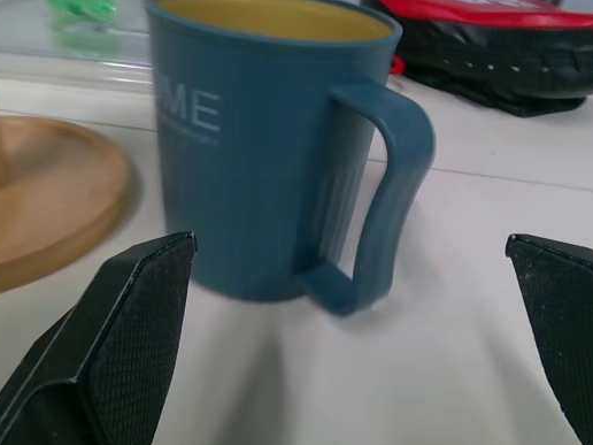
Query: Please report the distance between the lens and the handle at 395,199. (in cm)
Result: roughly 12.9 centimetres
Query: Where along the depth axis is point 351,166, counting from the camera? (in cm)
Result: roughly 15.1 centimetres
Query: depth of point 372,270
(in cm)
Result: roughly 14.0 centimetres
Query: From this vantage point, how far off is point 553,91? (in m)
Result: roughly 0.370 metres
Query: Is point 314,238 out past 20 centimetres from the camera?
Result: nope
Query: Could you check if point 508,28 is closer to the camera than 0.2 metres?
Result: nope
